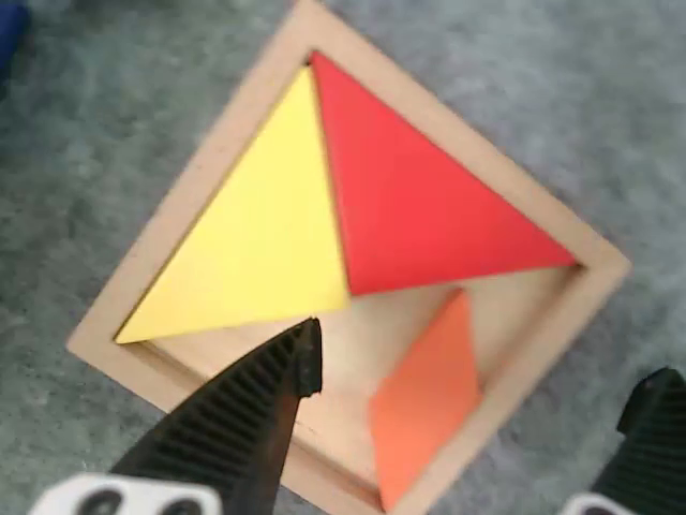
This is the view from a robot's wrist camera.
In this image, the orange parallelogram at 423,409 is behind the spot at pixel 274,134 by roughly 2.1 centimeters.
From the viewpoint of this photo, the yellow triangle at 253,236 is 14.4 centimeters away.
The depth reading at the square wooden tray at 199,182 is 13.9 centimeters.
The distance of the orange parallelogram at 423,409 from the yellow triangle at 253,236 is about 7.9 centimeters.
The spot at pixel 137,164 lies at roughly 14.5 centimeters from the camera.
